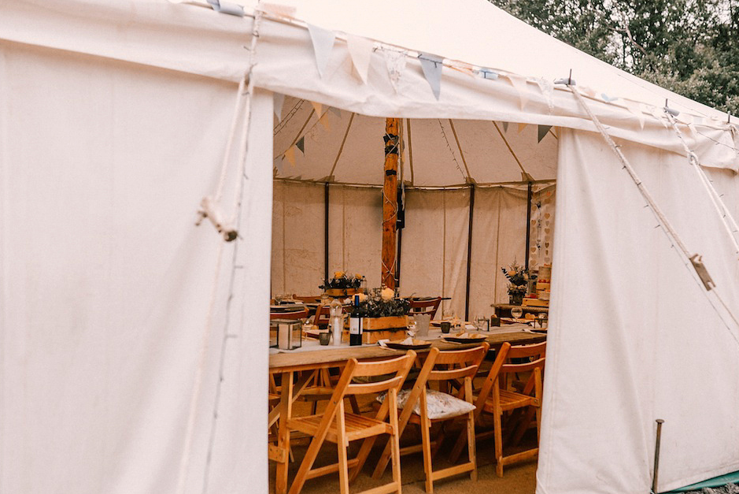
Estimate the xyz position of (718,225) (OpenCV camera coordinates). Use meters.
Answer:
(2.16, -0.13, 3.91)

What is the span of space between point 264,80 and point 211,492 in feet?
4.86

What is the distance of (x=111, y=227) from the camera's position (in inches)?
84.2

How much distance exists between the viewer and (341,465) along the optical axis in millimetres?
3244

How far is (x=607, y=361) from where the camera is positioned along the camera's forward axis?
3340 millimetres

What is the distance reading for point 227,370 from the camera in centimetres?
231

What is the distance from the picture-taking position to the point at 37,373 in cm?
201

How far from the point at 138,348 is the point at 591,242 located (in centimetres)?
225

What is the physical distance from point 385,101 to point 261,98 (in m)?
0.52

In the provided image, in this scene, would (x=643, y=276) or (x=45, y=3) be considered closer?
(x=45, y=3)

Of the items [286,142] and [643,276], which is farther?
[286,142]

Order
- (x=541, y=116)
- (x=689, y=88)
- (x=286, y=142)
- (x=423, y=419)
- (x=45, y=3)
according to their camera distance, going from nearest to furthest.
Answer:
1. (x=45, y=3)
2. (x=541, y=116)
3. (x=423, y=419)
4. (x=286, y=142)
5. (x=689, y=88)

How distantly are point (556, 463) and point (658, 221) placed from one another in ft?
4.82

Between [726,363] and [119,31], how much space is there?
381 cm

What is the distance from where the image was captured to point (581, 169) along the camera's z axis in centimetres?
322

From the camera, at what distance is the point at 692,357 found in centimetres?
374

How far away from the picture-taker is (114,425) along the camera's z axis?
214 centimetres

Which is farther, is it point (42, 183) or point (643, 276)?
point (643, 276)

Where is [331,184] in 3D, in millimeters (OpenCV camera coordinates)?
(-544, -897, 9285)

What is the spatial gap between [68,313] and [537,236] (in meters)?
7.37

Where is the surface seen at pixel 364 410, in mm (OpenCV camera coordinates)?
(-37, 1317, 5103)

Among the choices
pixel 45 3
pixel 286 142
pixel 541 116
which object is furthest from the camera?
pixel 286 142

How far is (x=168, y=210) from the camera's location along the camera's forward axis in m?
2.23
